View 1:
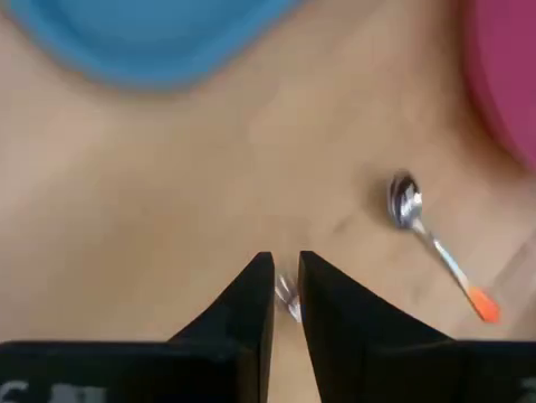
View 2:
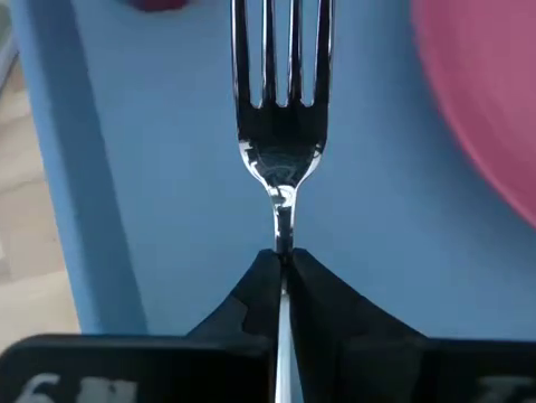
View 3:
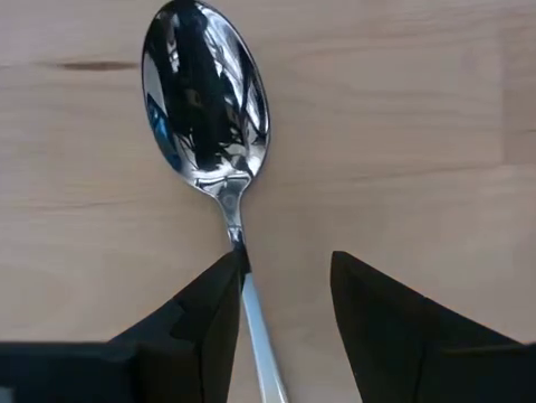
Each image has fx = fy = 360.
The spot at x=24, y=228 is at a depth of 11.8cm.
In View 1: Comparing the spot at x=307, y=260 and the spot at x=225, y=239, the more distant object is the spot at x=225, y=239.
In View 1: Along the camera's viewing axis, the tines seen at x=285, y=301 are 24.7cm out.
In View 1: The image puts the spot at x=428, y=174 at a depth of 29.3cm.
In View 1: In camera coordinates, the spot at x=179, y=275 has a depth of 22.0cm.
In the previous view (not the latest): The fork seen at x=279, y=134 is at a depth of 10.9cm.
